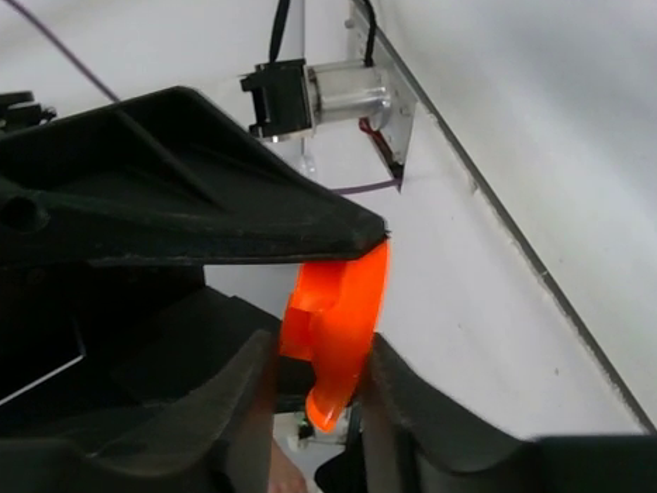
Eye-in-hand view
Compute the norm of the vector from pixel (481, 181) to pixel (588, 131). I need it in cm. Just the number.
14.1
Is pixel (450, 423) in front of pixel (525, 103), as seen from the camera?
Yes.
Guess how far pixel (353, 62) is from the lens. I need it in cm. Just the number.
62.3
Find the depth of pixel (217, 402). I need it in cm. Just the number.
9.3
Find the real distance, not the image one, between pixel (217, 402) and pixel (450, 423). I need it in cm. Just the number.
3.9
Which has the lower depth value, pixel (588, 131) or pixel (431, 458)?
pixel (431, 458)
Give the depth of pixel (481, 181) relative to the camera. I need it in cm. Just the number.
47.7
